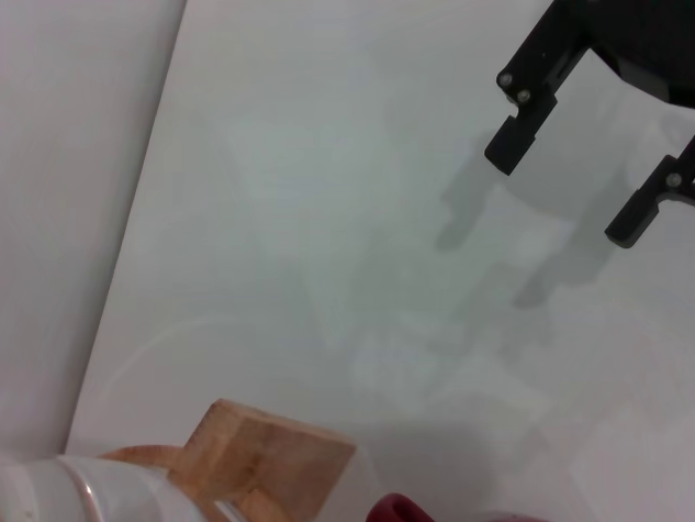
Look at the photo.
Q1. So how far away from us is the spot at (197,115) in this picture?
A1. approx. 0.431 m

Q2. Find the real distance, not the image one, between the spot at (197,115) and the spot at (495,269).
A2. approx. 0.216 m

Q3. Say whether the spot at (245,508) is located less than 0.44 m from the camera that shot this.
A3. yes

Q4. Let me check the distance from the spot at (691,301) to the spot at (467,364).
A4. approx. 0.106 m

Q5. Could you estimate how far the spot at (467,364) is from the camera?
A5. approx. 0.334 m

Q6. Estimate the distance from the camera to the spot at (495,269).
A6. approx. 0.345 m

